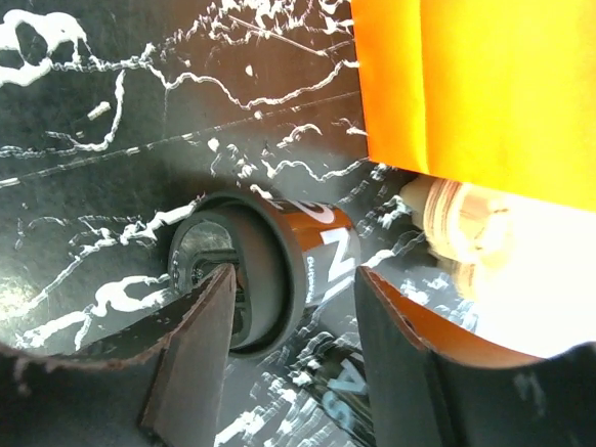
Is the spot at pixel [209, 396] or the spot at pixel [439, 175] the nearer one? The spot at pixel [209, 396]
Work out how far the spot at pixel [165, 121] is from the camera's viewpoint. Approx. 21.0 cm
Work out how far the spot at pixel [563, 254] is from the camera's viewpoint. Approx. 54.6 cm
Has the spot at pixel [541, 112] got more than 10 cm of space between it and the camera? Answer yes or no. Yes
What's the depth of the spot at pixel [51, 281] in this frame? Approx. 19.5 cm
